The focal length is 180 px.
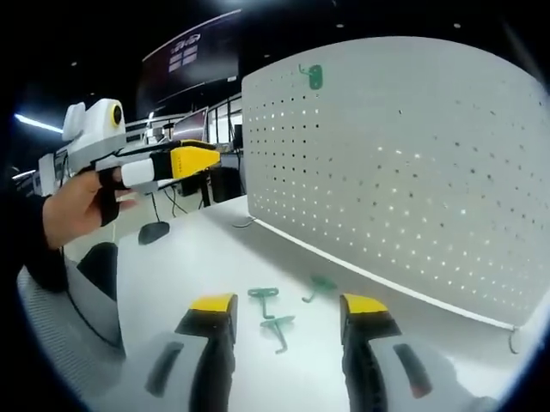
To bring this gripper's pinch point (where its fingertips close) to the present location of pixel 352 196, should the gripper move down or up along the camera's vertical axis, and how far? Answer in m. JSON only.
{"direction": "up", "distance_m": 0.075}

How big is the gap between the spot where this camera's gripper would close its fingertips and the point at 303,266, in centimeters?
18.7

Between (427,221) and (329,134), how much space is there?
0.19 metres

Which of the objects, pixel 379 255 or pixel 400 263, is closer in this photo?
pixel 400 263

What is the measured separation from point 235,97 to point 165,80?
4490 millimetres

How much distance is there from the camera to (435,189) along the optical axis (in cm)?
16.5

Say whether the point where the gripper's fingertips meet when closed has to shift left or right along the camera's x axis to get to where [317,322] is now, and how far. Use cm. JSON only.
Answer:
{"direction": "right", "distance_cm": 2.9}

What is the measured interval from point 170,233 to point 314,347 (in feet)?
1.42

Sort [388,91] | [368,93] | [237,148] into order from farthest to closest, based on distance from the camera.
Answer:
1. [237,148]
2. [368,93]
3. [388,91]

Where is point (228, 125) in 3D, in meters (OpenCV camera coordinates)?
(-1.549, -2.268, 4.310)

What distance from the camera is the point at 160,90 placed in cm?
50.5

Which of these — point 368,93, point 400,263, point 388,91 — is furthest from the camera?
point 400,263

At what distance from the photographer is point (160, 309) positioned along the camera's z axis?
0.20 metres

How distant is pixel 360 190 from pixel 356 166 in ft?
0.11

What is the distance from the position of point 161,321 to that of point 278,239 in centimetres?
28.3

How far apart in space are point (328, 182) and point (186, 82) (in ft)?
2.16

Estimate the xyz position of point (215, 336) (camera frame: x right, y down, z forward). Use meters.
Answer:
(-0.032, 0.057, 0.064)

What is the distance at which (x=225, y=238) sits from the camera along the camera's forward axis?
1.305 feet

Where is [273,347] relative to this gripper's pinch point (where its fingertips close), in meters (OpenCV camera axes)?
(-0.026, 0.104, 0.040)

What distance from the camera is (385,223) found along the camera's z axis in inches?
9.01

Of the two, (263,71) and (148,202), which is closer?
(263,71)

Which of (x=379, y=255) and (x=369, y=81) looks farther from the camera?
(x=379, y=255)

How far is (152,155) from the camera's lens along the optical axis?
4.99 inches

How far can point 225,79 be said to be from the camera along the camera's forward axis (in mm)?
464

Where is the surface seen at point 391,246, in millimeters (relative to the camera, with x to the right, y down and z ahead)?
(153, 53, 230)

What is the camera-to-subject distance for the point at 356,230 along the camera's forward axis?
0.27 metres

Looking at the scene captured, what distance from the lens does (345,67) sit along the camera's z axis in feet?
0.62
